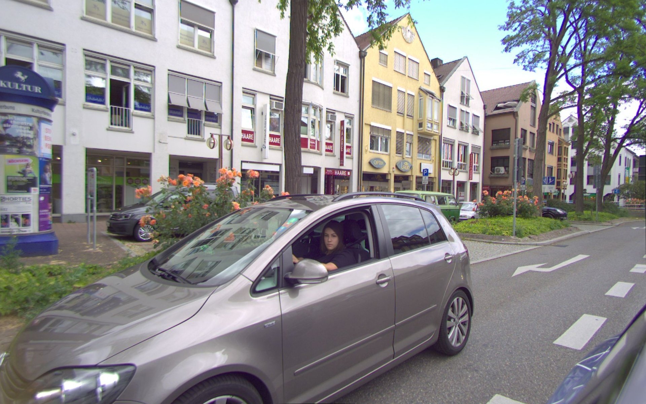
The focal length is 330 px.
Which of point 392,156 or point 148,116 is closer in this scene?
point 148,116

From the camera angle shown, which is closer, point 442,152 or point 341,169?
point 341,169

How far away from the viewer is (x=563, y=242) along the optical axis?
12.5 m

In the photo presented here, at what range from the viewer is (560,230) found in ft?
48.1

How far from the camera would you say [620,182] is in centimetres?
5893

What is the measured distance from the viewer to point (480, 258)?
28.4 ft

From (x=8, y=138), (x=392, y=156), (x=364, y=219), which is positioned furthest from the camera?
(x=392, y=156)

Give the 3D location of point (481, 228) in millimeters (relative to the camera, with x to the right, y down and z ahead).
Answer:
(6683, 1184, 13676)

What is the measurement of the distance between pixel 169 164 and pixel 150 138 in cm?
315

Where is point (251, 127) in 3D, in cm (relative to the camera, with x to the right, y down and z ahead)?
(-383, -387, 1895)

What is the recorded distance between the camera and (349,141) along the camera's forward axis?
2426cm

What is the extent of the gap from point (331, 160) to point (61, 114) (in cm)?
1475

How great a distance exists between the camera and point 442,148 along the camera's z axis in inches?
1274

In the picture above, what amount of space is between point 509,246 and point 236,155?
1346cm

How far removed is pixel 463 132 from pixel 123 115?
3142cm

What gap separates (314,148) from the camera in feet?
70.3

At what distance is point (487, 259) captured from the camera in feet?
28.5

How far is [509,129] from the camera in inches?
1584

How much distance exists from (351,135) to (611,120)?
21.3 metres

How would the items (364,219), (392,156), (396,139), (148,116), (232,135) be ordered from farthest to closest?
(396,139) > (392,156) > (232,135) > (148,116) > (364,219)

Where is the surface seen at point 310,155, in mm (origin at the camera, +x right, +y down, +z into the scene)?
(-491, -2610, 20980)

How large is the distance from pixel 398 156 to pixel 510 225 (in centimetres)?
1541
